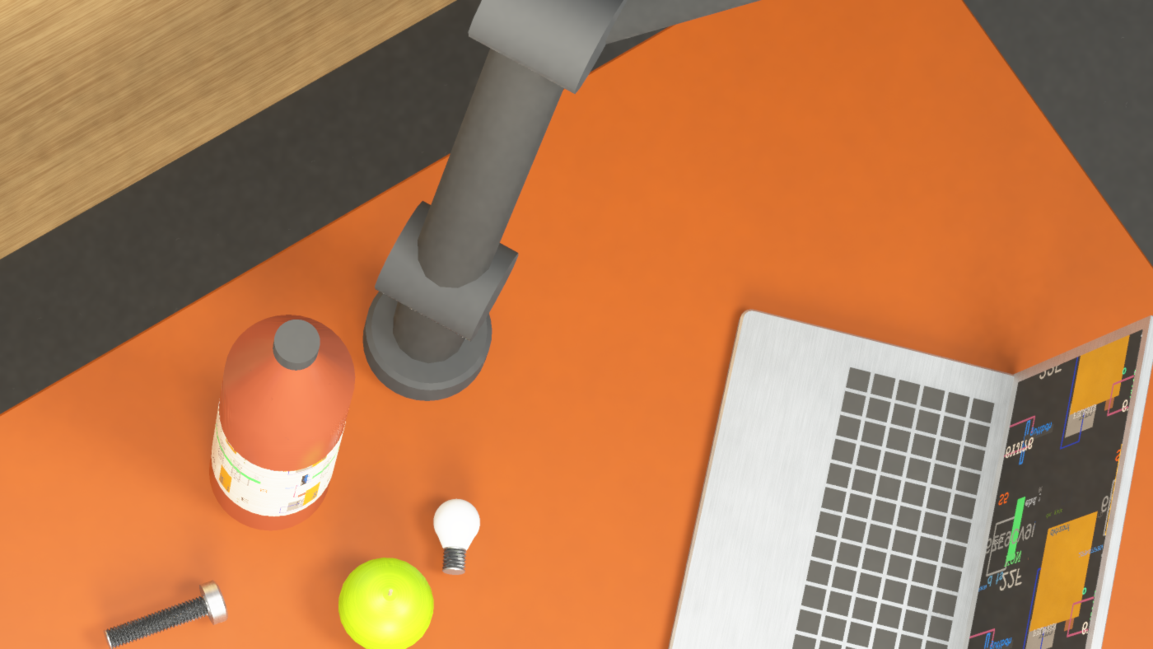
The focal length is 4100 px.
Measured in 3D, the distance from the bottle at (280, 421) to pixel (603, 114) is 0.48 m.
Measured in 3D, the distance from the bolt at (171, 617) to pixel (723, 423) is 0.43 m.
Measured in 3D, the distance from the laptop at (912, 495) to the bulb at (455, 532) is 0.34 m.
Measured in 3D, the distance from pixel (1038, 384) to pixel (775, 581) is 0.24 m.
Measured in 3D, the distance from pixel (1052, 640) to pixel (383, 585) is 0.47 m.
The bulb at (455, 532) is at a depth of 2.94 m.
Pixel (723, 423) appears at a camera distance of 3.01 m.
